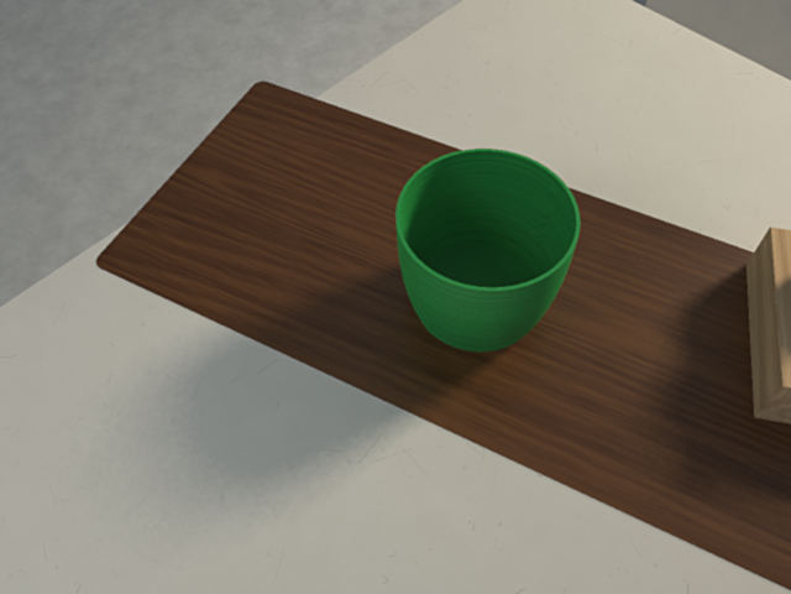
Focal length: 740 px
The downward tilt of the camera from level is 56°.
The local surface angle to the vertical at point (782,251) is 90°.
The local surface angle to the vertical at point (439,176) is 1°.
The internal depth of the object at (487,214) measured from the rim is 9.2 centimeters.
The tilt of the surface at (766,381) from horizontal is 90°.
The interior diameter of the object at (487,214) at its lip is 11.6 centimeters.
